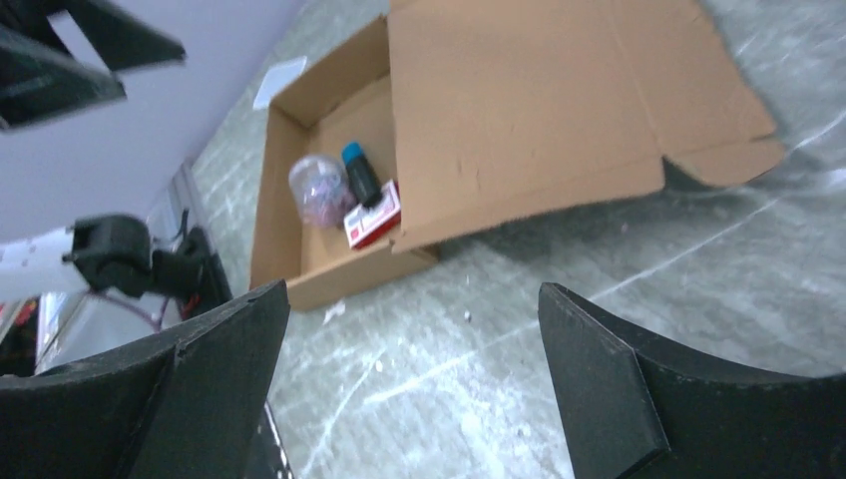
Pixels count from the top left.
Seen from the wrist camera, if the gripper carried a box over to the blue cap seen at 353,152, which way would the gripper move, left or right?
left
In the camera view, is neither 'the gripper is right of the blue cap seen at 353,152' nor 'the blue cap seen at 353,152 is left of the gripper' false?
yes
